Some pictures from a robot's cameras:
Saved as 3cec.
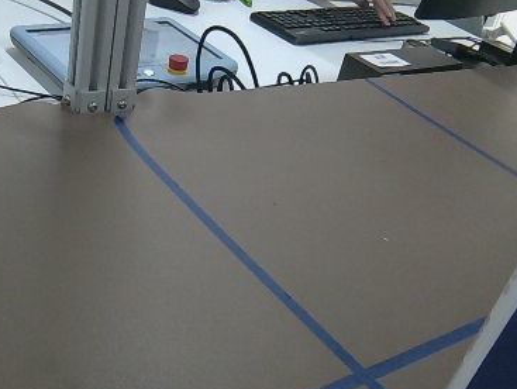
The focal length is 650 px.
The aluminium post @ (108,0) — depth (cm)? 58.7
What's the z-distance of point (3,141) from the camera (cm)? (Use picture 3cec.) 56.1
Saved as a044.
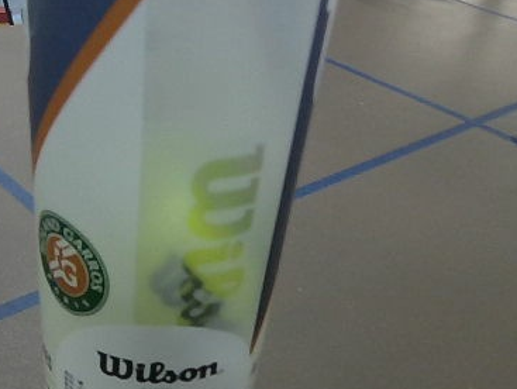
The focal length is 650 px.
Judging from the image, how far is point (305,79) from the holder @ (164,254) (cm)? 5.5
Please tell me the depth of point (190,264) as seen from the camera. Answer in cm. 16.8
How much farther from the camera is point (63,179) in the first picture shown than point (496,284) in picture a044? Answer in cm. 13.2
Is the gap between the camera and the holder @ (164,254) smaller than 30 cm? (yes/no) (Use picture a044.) Yes
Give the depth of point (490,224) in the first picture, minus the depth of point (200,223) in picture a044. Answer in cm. 47.7
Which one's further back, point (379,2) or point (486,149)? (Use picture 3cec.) point (379,2)
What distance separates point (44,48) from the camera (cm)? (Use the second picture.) 14.8
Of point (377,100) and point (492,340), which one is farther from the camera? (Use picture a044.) point (377,100)
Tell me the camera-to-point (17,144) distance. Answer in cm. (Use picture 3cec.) 56.2
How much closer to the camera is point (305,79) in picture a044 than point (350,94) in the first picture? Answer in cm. 68.6
